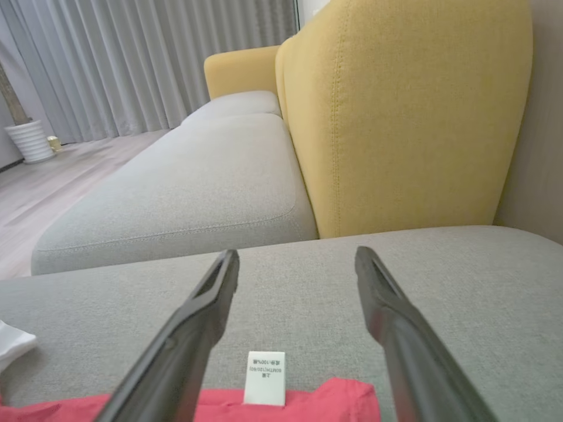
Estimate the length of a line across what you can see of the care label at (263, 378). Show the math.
Real span ≈ 2.7 cm
Edges: (245, 378), (285, 379)
Span in pixels = √((285 − 245)² + (379 − 378)²) = 40 px
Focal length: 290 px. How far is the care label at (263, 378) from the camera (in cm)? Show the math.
Depth = focal length × real span / span in pixels = 290 × 2.7 / 40 = 19.6 cm
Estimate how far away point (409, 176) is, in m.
0.43
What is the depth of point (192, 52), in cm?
308.9
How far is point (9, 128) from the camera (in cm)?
259.2
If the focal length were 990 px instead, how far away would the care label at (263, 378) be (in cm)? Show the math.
Depth = focal length × real span / span in pixels = 990 × 2.7 / 40 = 66.8 cm
